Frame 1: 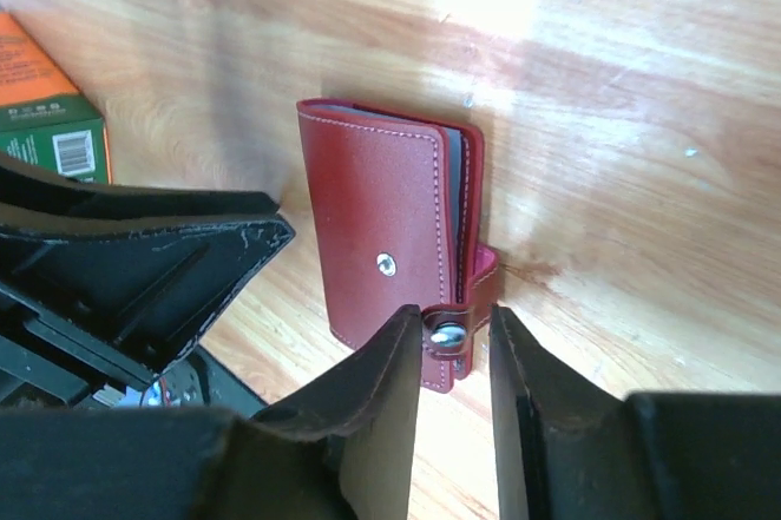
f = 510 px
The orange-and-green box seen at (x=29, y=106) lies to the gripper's left.
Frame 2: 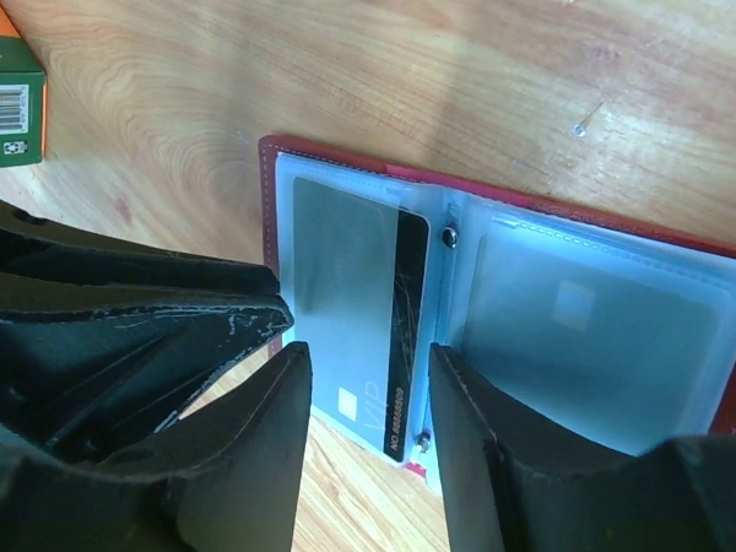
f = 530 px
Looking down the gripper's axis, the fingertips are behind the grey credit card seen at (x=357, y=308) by 2cm.
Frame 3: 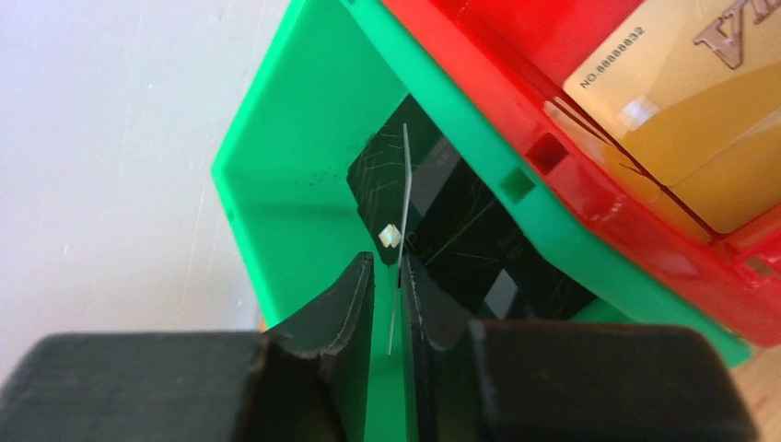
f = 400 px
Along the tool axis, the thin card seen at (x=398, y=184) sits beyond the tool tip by 7cm.
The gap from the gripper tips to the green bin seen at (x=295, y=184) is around 9cm.
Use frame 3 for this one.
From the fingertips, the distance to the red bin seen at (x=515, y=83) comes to 8cm.
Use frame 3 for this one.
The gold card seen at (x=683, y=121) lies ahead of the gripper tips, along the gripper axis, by 2cm.
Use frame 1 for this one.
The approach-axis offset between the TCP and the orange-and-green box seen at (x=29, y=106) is 20cm.
